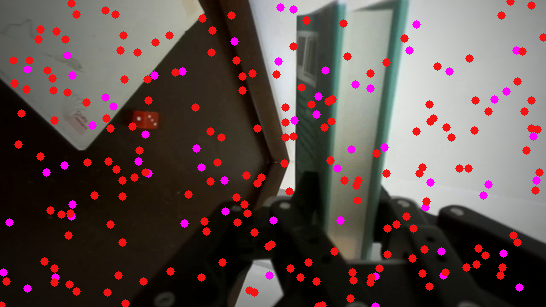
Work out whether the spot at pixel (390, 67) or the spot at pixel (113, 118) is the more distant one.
The spot at pixel (113, 118)
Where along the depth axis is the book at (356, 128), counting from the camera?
About 123 millimetres
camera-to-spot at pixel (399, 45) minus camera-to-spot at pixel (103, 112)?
About -129 millimetres
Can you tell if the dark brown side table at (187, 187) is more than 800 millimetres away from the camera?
No
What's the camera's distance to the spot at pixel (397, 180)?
About 604 millimetres
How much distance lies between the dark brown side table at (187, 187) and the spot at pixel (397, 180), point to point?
About 416 millimetres
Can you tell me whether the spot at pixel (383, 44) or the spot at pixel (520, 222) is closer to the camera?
The spot at pixel (383, 44)
